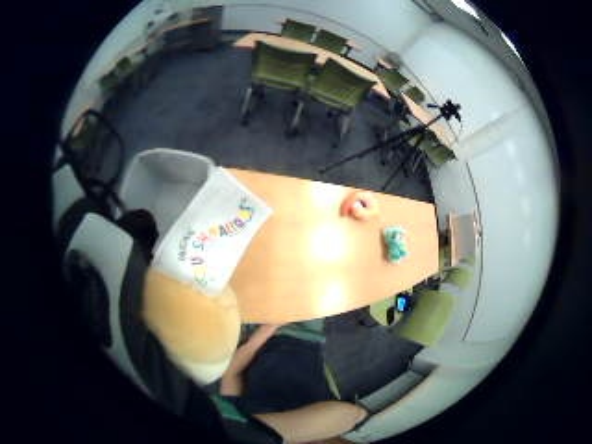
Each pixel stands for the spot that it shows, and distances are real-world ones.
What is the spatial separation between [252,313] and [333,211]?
424 mm

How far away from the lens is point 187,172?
0.29 metres

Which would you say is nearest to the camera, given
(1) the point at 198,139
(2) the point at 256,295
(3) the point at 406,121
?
(2) the point at 256,295

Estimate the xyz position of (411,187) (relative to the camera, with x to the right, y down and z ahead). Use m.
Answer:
(1.711, -0.399, 1.768)

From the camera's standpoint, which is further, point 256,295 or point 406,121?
point 406,121

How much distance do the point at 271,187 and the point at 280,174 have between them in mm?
857

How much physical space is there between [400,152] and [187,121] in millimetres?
3065

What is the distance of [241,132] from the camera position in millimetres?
1226

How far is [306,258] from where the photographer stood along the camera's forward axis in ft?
1.40

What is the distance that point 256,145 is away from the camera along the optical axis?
123.9 cm

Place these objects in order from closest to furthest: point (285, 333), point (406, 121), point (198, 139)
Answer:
point (285, 333)
point (198, 139)
point (406, 121)

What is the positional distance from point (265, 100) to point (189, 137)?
3.301ft

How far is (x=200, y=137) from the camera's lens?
3.584ft

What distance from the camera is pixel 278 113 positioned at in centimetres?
140.6

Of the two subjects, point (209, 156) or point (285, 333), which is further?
point (209, 156)

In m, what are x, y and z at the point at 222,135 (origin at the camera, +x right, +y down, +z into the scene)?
(-0.775, -0.776, 1.163)

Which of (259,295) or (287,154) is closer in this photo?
(259,295)

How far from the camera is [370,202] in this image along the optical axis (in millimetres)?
477

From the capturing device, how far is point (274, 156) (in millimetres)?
1266

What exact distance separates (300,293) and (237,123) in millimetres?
1623

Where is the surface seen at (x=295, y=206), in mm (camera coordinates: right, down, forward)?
(-18, -24, 448)

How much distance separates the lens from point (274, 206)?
0.43 m

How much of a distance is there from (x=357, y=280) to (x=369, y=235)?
17.6 centimetres
